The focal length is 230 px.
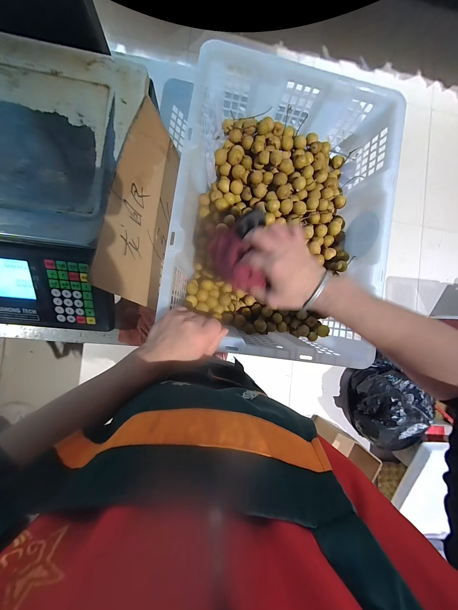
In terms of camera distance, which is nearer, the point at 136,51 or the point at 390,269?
the point at 136,51

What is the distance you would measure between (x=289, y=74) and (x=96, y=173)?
1.109ft

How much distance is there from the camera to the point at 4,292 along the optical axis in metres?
0.391

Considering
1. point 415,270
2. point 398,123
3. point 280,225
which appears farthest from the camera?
point 415,270

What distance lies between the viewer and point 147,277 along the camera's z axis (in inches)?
14.85

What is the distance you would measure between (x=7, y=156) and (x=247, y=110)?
389mm

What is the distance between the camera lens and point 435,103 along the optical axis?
1307mm

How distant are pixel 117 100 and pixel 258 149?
0.233 meters

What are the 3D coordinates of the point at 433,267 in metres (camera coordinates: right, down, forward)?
(1.407, -0.255, 1.584)

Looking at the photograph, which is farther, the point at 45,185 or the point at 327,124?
the point at 327,124

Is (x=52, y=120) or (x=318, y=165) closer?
(x=52, y=120)

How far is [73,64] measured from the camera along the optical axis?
327 millimetres

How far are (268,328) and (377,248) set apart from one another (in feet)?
0.780

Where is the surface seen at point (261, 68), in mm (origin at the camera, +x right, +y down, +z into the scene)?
(51, -374, 364)

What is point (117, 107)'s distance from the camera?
0.337 meters

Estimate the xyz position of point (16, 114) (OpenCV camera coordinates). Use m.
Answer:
(-0.295, -0.265, 0.321)

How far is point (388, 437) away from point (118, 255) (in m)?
1.466

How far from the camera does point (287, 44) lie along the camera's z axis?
1188mm

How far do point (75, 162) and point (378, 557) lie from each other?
49.6 cm

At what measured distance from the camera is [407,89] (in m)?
1.248

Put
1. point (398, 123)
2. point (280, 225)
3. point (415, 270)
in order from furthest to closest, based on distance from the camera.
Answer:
1. point (415, 270)
2. point (398, 123)
3. point (280, 225)

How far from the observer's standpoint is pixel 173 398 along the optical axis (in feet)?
0.895

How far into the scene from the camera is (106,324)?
0.432 m
